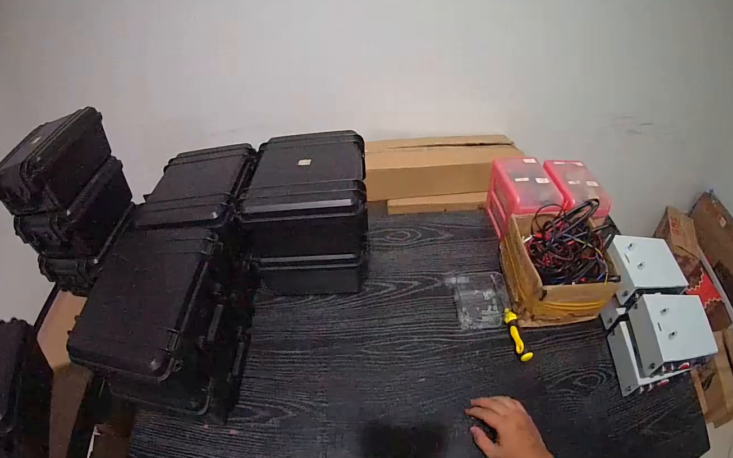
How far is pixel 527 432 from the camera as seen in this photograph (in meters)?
0.42

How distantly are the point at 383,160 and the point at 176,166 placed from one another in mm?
620

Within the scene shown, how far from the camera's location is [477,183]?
1079 millimetres

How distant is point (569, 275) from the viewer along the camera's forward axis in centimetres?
58.6

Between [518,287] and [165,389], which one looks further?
[518,287]

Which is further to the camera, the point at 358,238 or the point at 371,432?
the point at 358,238

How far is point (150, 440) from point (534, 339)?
760 millimetres

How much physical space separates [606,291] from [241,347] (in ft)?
2.38

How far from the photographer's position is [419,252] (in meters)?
0.79

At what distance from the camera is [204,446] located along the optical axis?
46.0 centimetres

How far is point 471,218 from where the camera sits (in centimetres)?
88.3

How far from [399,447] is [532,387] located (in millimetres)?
267

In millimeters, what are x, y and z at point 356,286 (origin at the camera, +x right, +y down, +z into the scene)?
(-20, 118, 696)

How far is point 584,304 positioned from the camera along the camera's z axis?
0.58 m

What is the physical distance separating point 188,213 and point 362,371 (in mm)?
428

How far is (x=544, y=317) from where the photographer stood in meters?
0.60

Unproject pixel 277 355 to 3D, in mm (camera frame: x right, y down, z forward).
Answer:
(-168, 240, 607)

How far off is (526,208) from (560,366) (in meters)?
0.34

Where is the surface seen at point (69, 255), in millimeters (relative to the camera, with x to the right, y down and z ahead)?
(-592, 52, 496)

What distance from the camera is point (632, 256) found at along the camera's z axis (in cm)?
54.4
